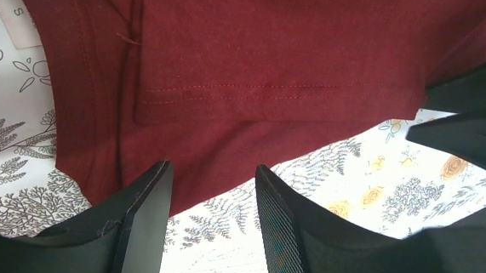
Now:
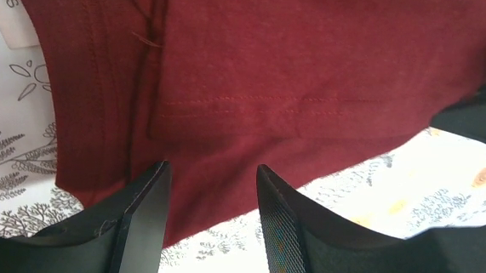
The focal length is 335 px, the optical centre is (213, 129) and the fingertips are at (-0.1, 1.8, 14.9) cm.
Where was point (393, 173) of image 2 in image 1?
[362, 162]
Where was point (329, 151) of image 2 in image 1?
[294, 133]
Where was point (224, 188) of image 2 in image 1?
[202, 170]
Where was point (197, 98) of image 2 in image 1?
[173, 87]
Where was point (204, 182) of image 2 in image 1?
[185, 164]
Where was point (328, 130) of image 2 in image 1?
[291, 114]
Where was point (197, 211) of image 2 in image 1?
[180, 192]
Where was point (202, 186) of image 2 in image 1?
[182, 168]
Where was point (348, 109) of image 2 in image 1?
[308, 94]
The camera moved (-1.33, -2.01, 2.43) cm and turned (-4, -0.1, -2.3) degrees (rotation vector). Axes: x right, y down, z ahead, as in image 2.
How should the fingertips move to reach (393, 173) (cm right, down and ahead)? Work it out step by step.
In image 1: (362, 162)
Lens distortion: small
With the camera's turn undone = (362, 162) rotated by (4, 0.1, 2.3) degrees = (361, 144)
Disparity in x = 361 − 393 = -32 px
Pixels from centre = 361 − 213 = 148 px
Depth = (focal length × move right − pixels from centre × move ahead) / disparity = (335 × (-1.33) − 148 × 2.43) / (-32) = (-445.55 − 359.64) / (-32) = -805.19 / (-32) = 25.2 cm
Right of the camera ≈ 13.7 cm
Down from the camera ≈ 3.3 cm
From the fingertips = (right, down, depth) − fingertips = (13.7, 3.3, 25.2) − (-0.1, 1.8, 14.9) = (13.8, 1.5, 10.3) cm
Between the fingers? no
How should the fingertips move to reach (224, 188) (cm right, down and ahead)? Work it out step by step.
In image 1: (202, 170)
Lens distortion: small
With the camera's turn undone = (202, 170) rotated by (4, 0.1, 2.3) degrees = (201, 146)
Disparity in y = 146 − 188 = -42 px
Pixels from centre = 146 − 129 = 17 px
Depth = (focal length × move down − pixels from centre × move ahead) / disparity = (335 × (-2.01) − 17 × 2.43) / (-42) = (-673.35 − 41.31) / (-42) = -714.66 / (-42) = 17.0 cm
Right of the camera = (x − centre x) × depth / focal length = (224 − 213) × 17.0 / 335 = 0.6 cm
Down from the camera = (y − centre y) × depth / focal length = (188 − 129) × 17.0 / 335 = 3.0 cm
From the fingertips = (right, down, depth) − fingertips = (0.6, 3.0, 17.0) − (-0.1, 1.8, 14.9) = (0.7, 1.2, 2.1) cm
Between the fingers? no
